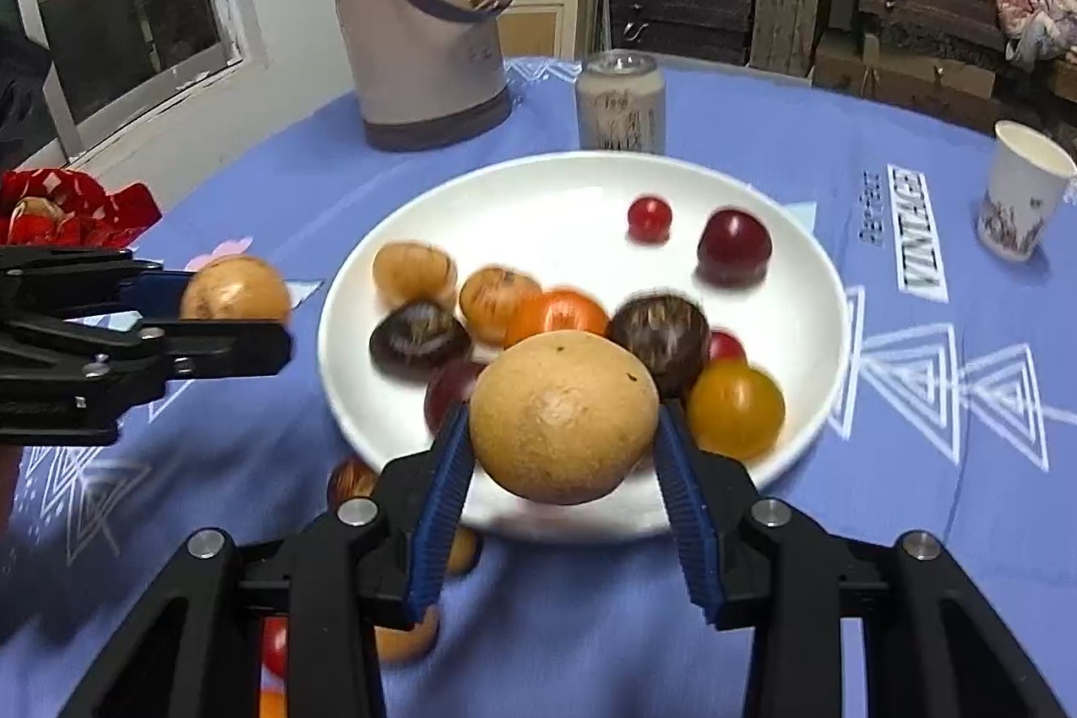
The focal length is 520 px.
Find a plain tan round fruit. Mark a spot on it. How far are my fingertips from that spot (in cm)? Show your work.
Where the fingertips would meet: at (566, 428), depth ≈ 12.9 cm
Plain tan round fruit: at (564, 416), depth ≈ 10.2 cm
Forward = object depth − fingertip depth = 10.2 − 12.9 = -2.7 cm
Right of the fingertips ≈ -0.1 cm
Down from the fingertips ≈ -1.0 cm
Distance = √(forward² + right² + down²) = √((-2.7)² + (-0.1)² + (-1.0)²) = 2.9 cm
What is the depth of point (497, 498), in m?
0.18
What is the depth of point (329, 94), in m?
1.38
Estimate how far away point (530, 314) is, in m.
0.21
